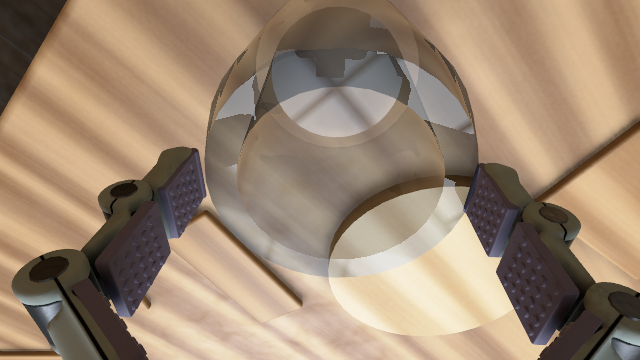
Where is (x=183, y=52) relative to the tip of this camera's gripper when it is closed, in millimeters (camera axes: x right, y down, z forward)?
(-85, -73, 63)

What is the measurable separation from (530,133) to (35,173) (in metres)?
0.344

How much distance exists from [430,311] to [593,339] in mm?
251

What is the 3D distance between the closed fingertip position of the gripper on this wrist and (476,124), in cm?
12.9

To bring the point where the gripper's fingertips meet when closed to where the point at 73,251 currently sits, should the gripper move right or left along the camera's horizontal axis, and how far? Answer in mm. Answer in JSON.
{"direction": "left", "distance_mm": 67}

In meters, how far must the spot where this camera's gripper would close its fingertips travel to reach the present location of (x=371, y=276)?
0.167

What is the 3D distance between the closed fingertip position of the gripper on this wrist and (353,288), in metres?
0.179

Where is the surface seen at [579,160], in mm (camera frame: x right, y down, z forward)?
(173, -13, 234)

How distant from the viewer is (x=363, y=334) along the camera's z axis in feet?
1.154

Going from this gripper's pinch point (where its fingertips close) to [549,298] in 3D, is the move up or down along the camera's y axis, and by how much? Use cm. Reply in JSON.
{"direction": "down", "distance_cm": 3.0}

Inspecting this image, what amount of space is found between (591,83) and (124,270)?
0.827 ft

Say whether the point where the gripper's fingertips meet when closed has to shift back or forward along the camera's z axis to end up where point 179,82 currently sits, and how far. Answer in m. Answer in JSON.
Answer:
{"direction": "forward", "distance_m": 0.073}

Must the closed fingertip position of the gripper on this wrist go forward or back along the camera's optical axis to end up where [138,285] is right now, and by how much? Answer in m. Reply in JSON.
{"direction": "back", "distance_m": 0.040}

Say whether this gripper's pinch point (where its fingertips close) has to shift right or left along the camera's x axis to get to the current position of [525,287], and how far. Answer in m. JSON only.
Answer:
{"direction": "right", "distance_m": 0.051}

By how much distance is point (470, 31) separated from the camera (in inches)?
7.55

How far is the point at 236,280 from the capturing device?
300 millimetres

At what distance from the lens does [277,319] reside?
1.123 ft

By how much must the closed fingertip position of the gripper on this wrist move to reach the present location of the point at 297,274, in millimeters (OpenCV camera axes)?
(-26, 83, 166)

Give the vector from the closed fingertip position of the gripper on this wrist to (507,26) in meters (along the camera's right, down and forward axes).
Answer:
(0.096, -0.083, 0.050)

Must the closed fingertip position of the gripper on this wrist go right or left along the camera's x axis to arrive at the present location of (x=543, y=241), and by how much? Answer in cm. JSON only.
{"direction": "right", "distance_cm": 5.5}
